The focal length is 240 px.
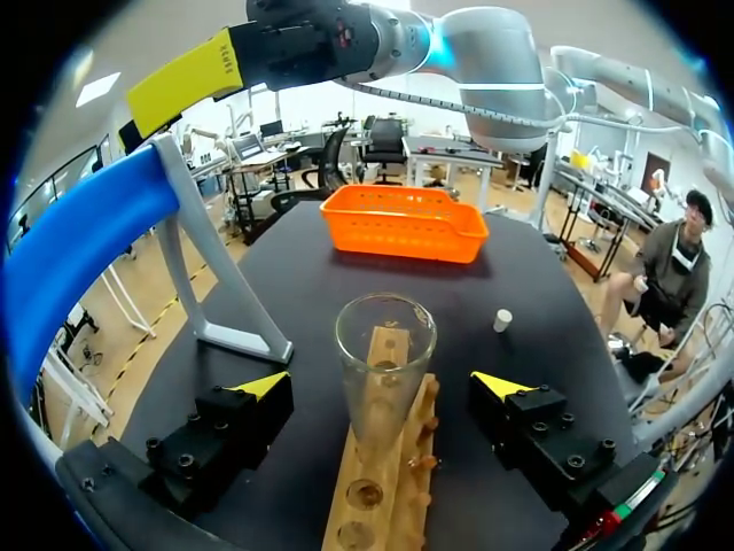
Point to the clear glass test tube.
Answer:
[384,346]

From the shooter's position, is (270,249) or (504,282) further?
(270,249)

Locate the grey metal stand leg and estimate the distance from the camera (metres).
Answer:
(224, 303), 0.344 metres

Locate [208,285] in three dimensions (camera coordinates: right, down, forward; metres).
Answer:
(-1.361, -0.016, 1.590)

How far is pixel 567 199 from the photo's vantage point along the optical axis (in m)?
3.552

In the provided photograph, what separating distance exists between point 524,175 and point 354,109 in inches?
140.75

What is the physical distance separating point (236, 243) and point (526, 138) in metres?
2.431

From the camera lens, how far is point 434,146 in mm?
1743

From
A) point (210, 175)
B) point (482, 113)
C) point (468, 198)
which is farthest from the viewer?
point (210, 175)

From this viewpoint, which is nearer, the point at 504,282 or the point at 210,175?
the point at 504,282

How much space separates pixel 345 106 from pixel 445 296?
5.283 meters

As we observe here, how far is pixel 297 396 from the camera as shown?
23.7cm

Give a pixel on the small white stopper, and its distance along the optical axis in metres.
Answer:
(501, 320), 0.289 metres

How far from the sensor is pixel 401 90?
3.606m

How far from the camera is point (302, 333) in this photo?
305 mm

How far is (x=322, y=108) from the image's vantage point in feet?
13.400

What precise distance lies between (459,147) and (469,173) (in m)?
2.611

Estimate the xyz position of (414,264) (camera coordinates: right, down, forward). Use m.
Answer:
(0.061, -0.039, 0.419)

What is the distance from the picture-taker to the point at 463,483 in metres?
0.161

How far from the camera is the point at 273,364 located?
26.6 cm
